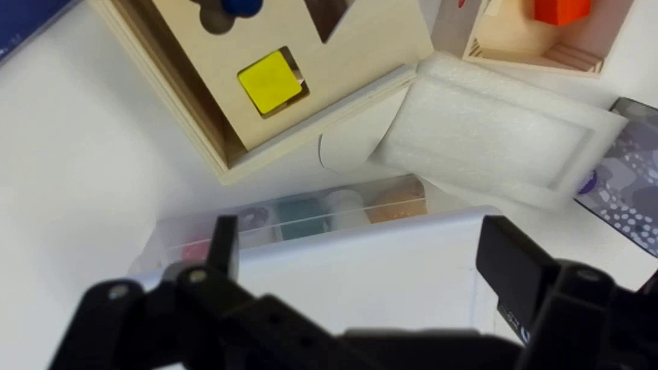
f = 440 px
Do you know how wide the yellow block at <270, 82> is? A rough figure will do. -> It's about 3 cm across.
